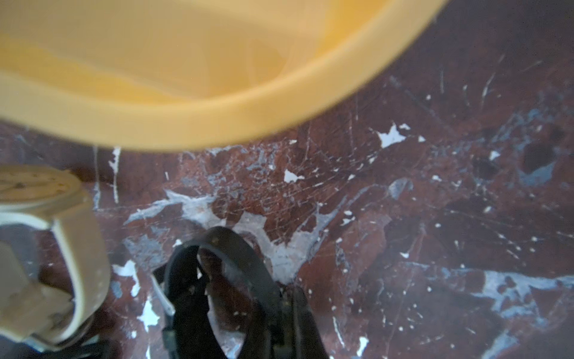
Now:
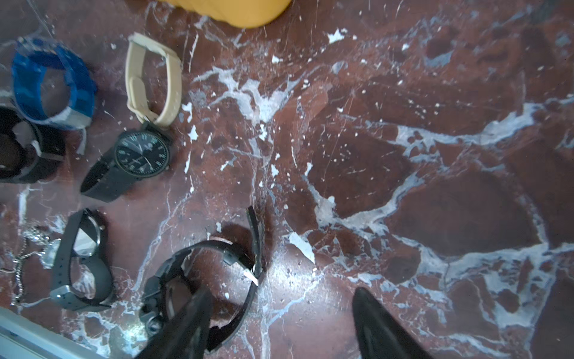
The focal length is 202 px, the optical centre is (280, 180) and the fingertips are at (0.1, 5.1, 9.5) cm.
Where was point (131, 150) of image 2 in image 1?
out of view
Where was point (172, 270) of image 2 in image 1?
out of view
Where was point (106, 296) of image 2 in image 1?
out of view
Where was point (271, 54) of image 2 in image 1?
[281, 167]
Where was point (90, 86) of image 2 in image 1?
out of view
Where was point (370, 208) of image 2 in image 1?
out of view
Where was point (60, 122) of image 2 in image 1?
out of view
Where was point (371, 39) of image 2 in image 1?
[446, 143]
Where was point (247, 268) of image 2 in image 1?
out of view
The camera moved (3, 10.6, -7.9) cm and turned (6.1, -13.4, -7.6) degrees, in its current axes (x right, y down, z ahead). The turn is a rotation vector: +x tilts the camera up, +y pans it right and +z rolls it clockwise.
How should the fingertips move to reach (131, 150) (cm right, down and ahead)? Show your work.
Same point in image 1: out of view, so can't triangulate
Depth by eye ≈ 16.7 cm
Right of the camera ≈ -12.3 cm
Down from the camera ≈ -2.3 cm
Offset = (right, down, depth) − fingertips = (-12.3, -2.3, 16.7) − (0.1, 5.1, 9.5) = (-12.4, -7.4, 7.2) cm
Would closing now pinch that exact spot? no
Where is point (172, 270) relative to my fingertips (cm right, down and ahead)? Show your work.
Same point in image 1: out of view, so can't triangulate
Depth by eye ≈ 15.6 cm
Right of the camera ≈ -8.3 cm
Down from the camera ≈ 6.5 cm
Offset = (right, down, depth) − fingertips = (-8.3, 6.5, 15.6) − (0.1, 5.1, 9.5) = (-8.4, 1.4, 6.1) cm
Would closing now pinch that exact spot? no
